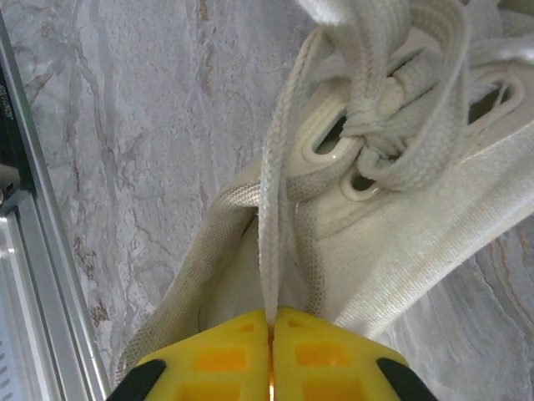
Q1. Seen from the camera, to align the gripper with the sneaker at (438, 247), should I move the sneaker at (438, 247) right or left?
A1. left

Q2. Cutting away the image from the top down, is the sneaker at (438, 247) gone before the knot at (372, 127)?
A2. no

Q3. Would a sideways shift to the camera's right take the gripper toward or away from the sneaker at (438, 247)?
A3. toward

